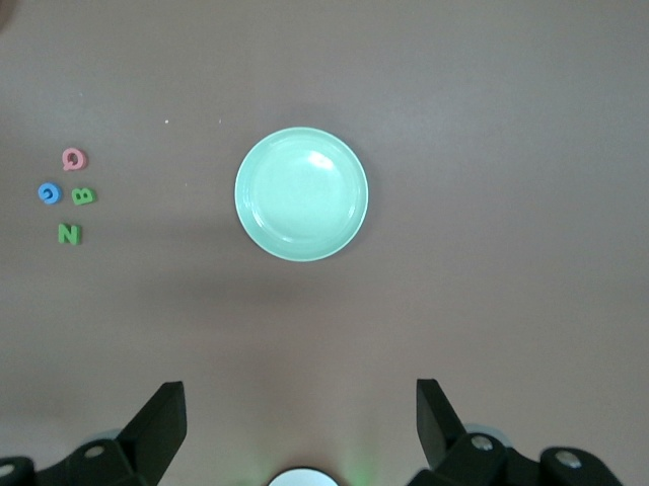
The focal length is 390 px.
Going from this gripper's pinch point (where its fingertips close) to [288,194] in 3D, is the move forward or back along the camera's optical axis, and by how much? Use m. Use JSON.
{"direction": "forward", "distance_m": 0.440}

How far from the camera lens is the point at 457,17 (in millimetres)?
548

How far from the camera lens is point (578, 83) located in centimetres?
56.0

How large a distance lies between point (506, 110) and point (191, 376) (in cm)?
65.9

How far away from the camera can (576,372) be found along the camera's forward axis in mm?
646

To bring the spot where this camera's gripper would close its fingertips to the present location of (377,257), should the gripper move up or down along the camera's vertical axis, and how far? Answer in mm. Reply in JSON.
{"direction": "up", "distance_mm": 39}

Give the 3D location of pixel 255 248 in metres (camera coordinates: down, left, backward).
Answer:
(0.006, 0.114, -0.624)

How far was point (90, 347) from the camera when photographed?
0.667 m

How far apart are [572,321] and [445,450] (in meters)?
0.634

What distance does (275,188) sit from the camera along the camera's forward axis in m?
0.602

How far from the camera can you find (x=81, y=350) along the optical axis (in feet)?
2.196

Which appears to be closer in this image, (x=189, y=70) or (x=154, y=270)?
(x=189, y=70)

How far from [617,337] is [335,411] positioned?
1.575 ft

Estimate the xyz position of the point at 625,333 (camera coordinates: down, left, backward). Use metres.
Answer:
(0.145, -0.484, -0.631)

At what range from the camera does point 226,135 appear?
1.940 ft

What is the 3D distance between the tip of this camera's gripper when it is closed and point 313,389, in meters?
0.539

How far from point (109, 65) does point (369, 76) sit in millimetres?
386

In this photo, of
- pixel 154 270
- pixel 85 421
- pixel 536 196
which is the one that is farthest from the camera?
pixel 85 421

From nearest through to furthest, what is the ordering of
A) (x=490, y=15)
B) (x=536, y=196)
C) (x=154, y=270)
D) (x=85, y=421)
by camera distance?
(x=490, y=15) → (x=536, y=196) → (x=154, y=270) → (x=85, y=421)

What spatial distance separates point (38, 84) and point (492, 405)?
34.85 inches

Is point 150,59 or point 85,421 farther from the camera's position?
point 85,421

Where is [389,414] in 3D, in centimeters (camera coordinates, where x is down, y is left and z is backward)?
(29.3, -10.8, -67.3)

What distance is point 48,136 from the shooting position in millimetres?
599

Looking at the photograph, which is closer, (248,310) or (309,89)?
(309,89)

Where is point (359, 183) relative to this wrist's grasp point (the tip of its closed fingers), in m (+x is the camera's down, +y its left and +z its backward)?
(-0.151, -0.059, -0.423)

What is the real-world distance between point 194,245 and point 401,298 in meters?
0.342

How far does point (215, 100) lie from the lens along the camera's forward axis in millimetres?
582
